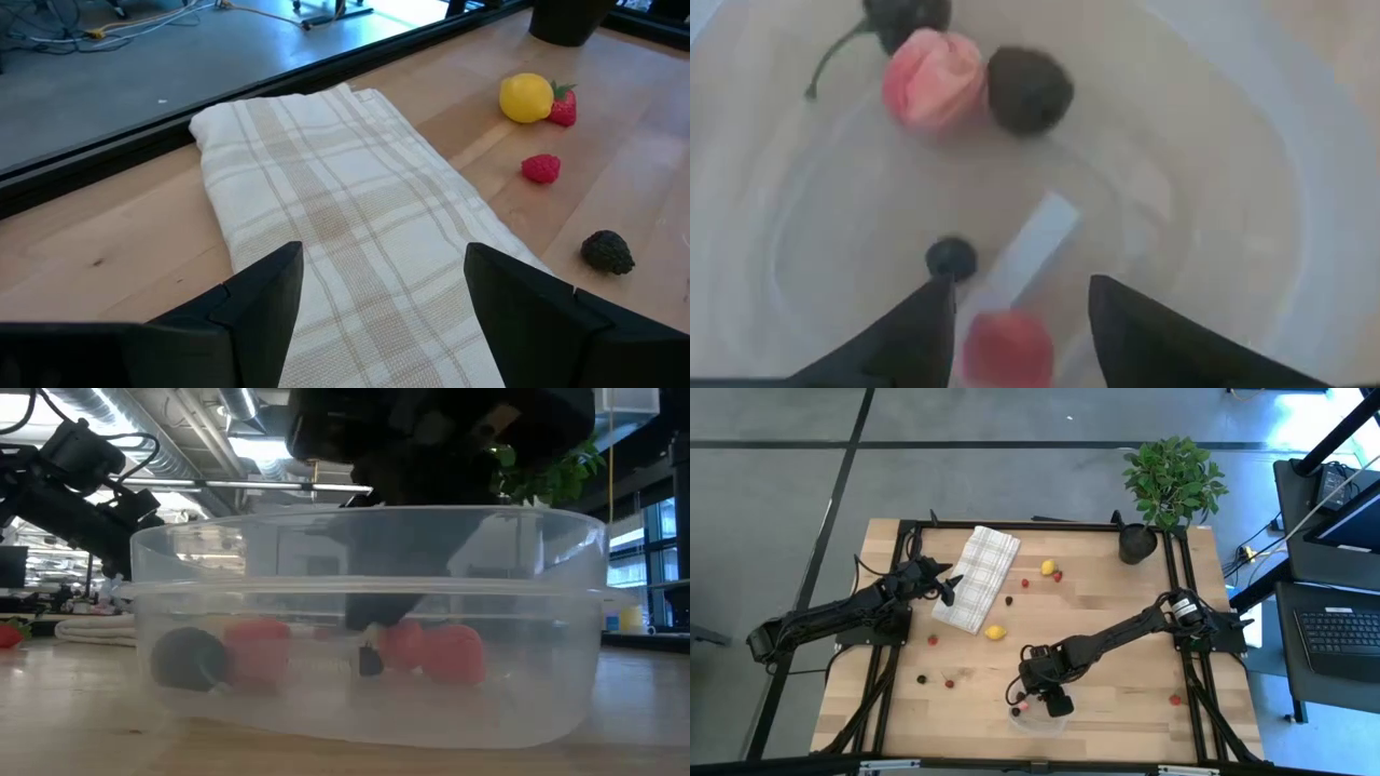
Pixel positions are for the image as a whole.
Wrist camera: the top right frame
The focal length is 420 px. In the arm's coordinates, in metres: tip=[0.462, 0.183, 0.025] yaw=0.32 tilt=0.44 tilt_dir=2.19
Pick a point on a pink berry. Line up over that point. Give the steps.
Pink berry: at (936, 79)
Where the gripper would land: (1022, 297)
Offset right in the picture ≈ -0.022 m
Offset up in the picture ≈ 0.061 m
Picture right, in the arm's axes = (cos(yaw), sin(yaw)) = (cos(0.32), sin(0.32)) = (0.949, 0.315)
Picture up, in the arm's axes = (-sin(yaw), cos(yaw)) = (-0.315, 0.949)
Move = offset right · picture right + offset up · picture up = -0.022 · (0.949, 0.315) + 0.061 · (-0.315, 0.949) = (-0.040, 0.051) m
Target = tip + move = (0.462, 0.183) + (-0.040, 0.051) = (0.422, 0.234) m
Distance to move = √((-0.040)² + 0.051²) = 0.065 m
Lined up already (within 0.02 m)? 0.065 ≥ 0.02, so no
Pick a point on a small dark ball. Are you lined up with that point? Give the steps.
Small dark ball: at (950, 256)
Where the gripper would land: (1022, 297)
Offset right in the picture ≈ -0.022 m
Offset up in the picture ≈ 0.014 m
Picture right, in the arm's axes = (cos(yaw), sin(yaw)) = (cos(0.32), sin(0.32)) = (0.949, 0.315)
Picture up, in the arm's axes = (-sin(yaw), cos(yaw)) = (-0.315, 0.949)
Move = offset right · picture right + offset up · picture up = -0.022 · (0.949, 0.315) + 0.014 · (-0.315, 0.949) = (-0.025, 0.006) m
Target = tip + move = (0.462, 0.183) + (-0.025, 0.006) = (0.437, 0.189) m
Distance to move = √((-0.025)² + 0.006²) = 0.026 m
Lined up (within 0.02 m)? 0.026 ≥ 0.02, so no
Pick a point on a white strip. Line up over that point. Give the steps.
White strip: at (1026, 248)
Where the gripper would land: (1022, 297)
Offset right in the picture ≈ 0.002 m
Offset up in the picture ≈ 0.016 m
Picture right, in the arm's axes = (cos(yaw), sin(yaw)) = (cos(0.32), sin(0.32)) = (0.949, 0.315)
Picture up, in the arm's axes = (-sin(yaw), cos(yaw)) = (-0.315, 0.949)
Move = offset right · picture right + offset up · picture up = 0.002 · (0.949, 0.315) + 0.016 · (-0.315, 0.949) = (-0.003, 0.016) m
Target = tip + move = (0.462, 0.183) + (-0.003, 0.016) = (0.459, 0.199) m
Distance to move = √((-0.003)² + 0.016²) = 0.016 m
Lined up already (within 0.02 m)? 0.016 < 0.02, so yes
